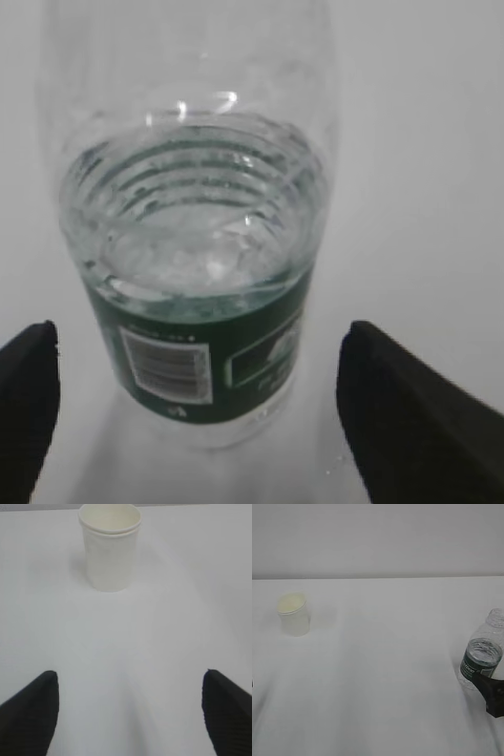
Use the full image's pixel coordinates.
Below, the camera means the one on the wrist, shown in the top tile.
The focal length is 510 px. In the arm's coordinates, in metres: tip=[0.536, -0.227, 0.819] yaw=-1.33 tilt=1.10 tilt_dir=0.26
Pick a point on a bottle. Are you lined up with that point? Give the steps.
Bottle: pixel (192, 242)
Spot straight below the gripper: (194, 341)
Offset right in the picture: about -0.001 m
Offset up in the picture: about 0.081 m
Picture right, in the arm's axes = (cos(yaw), sin(yaw)) = (cos(-1.33), sin(-1.33)) = (0.238, -0.971)
Picture up, in the arm's axes = (-sin(yaw), cos(yaw)) = (0.971, 0.238)
Move = offset right * picture right + offset up * picture up = -0.001 * (0.238, -0.971) + 0.081 * (0.971, 0.238) = (0.078, 0.020) m
Target = tip + move = (0.536, -0.227) + (0.078, 0.020) = (0.614, -0.207) m
Length of the move = sqrt(0.078^2 + 0.020^2) = 0.081 m
Lined up (within 0.02 m)? 0.081 >= 0.02, so no
